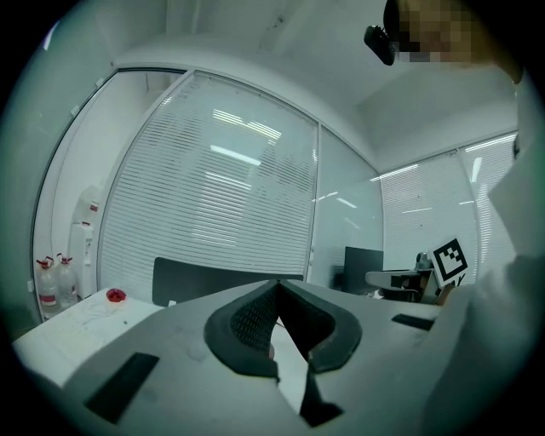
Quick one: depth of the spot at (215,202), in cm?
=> Seen from the camera, the spot at (215,202) lies at a depth of 61.3 centimeters.
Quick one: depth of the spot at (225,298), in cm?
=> Seen from the camera, the spot at (225,298) lies at a depth of 7.4 centimeters.
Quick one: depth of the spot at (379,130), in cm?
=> Seen from the camera, the spot at (379,130) lies at a depth of 150.3 centimeters.
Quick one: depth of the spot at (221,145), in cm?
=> Seen from the camera, the spot at (221,145) lies at a depth of 65.4 centimeters.
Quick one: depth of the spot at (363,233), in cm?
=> Seen from the camera, the spot at (363,233) lies at a depth of 114.1 centimeters.
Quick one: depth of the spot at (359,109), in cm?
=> Seen from the camera, the spot at (359,109) lies at a depth of 174.8 centimeters.
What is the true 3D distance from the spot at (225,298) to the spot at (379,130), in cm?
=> The Euclidean distance from the spot at (225,298) to the spot at (379,130) measures 269.5 centimeters.
